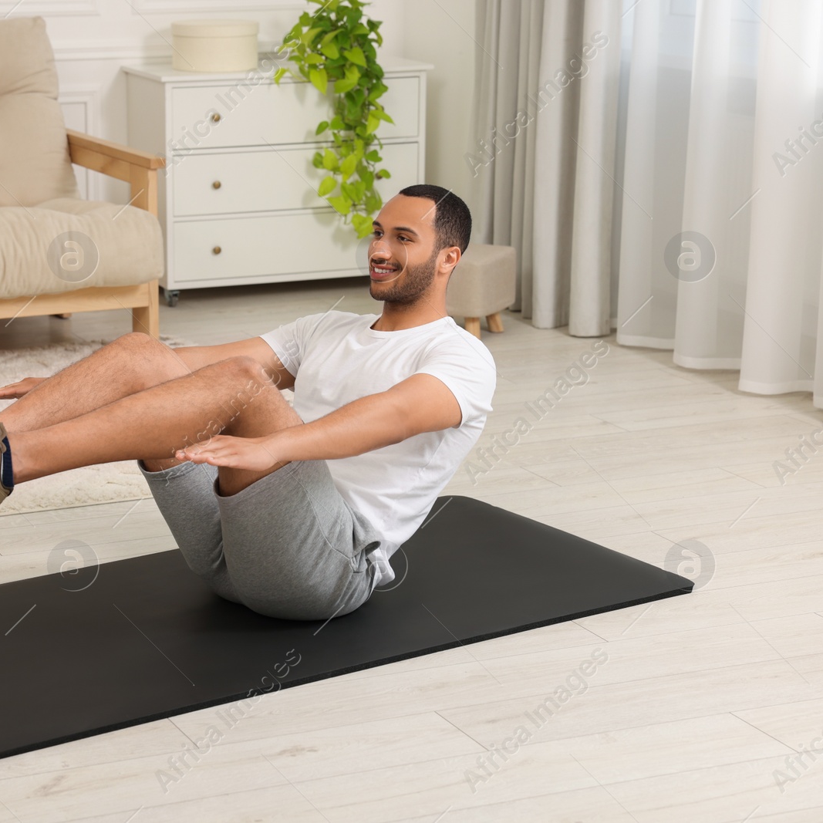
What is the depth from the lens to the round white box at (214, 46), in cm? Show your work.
Edge pixels: (172, 46), (257, 46)
Physical size parallel to the image plane ≈ 29.4 cm
Size in pixels = 257 − 172 = 85 px
Focal length ≈ 1280 px
Distance = focal length × physical size ÷ size in pixels = 1280 × 29.4 ÷ 85 = 442.7 cm
